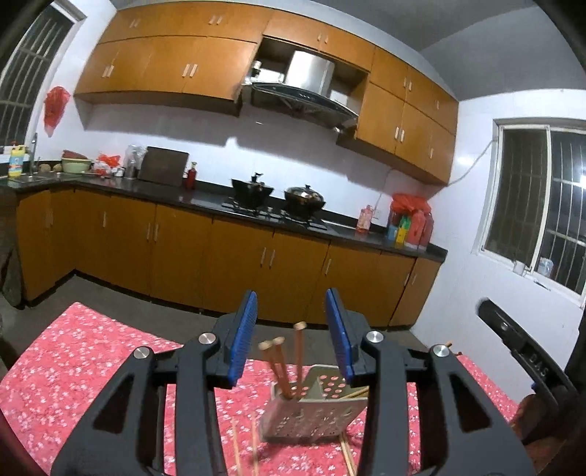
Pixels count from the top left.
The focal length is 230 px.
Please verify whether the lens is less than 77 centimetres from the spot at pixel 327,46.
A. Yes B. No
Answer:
B
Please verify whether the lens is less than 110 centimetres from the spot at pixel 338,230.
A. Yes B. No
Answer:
B
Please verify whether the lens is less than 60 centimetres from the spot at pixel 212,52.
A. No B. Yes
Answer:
A
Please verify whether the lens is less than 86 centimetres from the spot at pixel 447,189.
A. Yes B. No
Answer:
B
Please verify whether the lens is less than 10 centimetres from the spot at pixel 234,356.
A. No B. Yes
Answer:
B
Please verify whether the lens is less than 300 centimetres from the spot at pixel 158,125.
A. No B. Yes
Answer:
B
